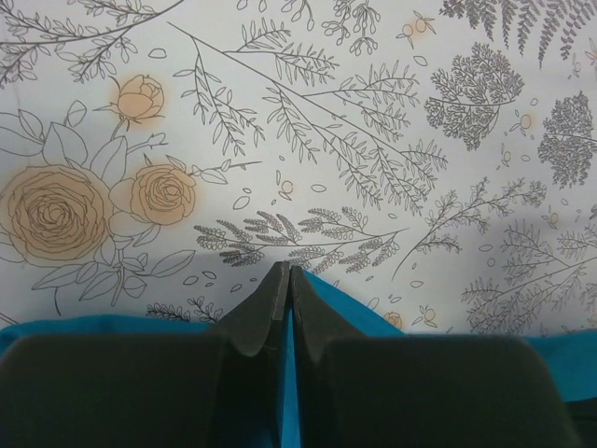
How do the surface at x=384, y=161 and the surface at x=155, y=80 compare, which is closer to the camera?
=> surface at x=155, y=80
What distance separates the surface at x=238, y=61 from the camera? [cm]
=> 16.0
What is the direct line distance between the surface at x=565, y=387 and the surface at x=176, y=263? [cm]
=> 26.8
how far away is the surface at x=176, y=263 from the camera in this shot
[cm]
=> 16.2
